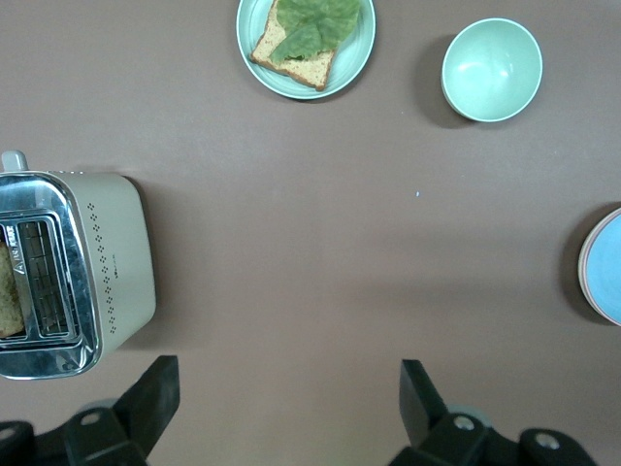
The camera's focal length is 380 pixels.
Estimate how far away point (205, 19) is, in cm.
55.7
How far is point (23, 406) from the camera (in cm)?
65.0
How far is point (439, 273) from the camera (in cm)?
60.1
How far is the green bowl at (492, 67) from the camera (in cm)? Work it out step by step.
Real span ~ 13.2 cm
Edges: (441, 70), (541, 70)
Apparent span = 541 - 441 = 100 px
Distance = focal length * real span / apparent span = 380 * 13.2 / 100 = 50.2 cm
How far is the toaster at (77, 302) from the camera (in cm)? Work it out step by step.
Real span ~ 25.2 cm
Edges: (77, 172), (77, 374)
Apparent span = 374 - 172 = 202 px
Distance = focal length * real span / apparent span = 380 * 25.2 / 202 = 47.4 cm
